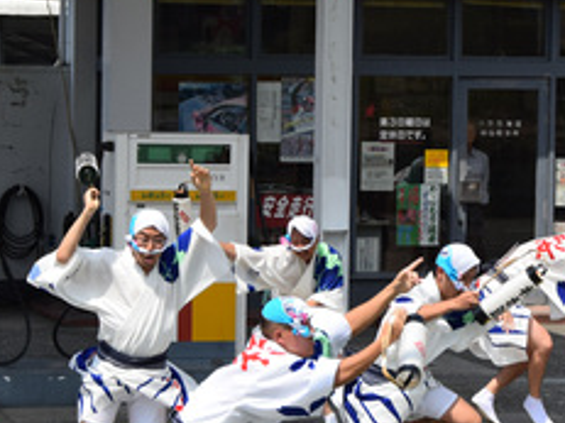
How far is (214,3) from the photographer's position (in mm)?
20079

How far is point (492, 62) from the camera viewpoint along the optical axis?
2061 cm

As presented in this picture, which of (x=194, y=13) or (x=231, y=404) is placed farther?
(x=194, y=13)

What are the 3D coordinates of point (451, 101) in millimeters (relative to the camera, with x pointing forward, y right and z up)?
(20634, 1633, 1068)

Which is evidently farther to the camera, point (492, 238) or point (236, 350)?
point (492, 238)

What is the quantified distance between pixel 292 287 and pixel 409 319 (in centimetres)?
271

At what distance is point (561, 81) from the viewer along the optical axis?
20825mm

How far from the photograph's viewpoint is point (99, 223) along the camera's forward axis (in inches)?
664

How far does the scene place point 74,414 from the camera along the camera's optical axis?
51.0ft

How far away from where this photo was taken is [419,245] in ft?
68.3

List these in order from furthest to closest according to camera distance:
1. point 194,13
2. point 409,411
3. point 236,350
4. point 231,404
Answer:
1. point 194,13
2. point 236,350
3. point 409,411
4. point 231,404

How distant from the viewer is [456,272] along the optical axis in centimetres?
1151

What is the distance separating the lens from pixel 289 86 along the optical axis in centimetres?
2021

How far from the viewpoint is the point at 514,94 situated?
20801 mm

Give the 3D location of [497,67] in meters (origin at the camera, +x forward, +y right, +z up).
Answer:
(20.63, 2.09, 1.40)

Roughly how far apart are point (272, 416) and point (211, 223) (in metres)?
3.56

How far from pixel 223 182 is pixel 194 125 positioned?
3.62 metres

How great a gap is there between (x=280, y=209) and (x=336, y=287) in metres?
6.64

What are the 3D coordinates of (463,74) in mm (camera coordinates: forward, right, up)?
(20561, 1746, 1325)

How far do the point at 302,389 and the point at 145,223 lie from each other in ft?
9.66

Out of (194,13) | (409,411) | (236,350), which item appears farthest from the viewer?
(194,13)

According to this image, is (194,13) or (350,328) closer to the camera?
(350,328)

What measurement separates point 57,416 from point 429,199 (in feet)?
20.8
